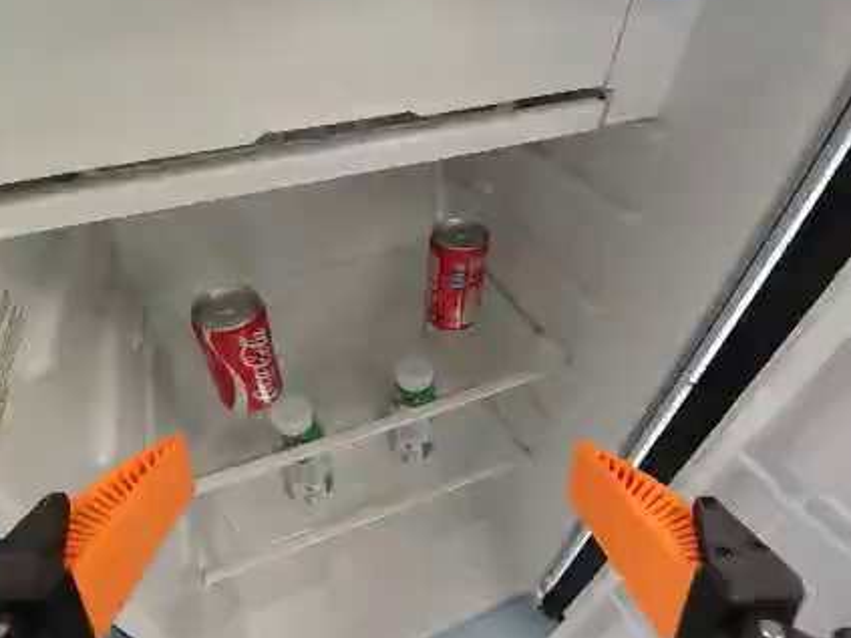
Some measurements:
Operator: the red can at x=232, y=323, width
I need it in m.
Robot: About 0.053 m
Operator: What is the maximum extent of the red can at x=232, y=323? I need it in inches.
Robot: About 4.4 in
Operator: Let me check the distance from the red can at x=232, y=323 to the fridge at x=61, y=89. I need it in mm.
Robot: About 208 mm
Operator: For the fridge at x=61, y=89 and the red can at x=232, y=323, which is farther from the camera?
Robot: The red can
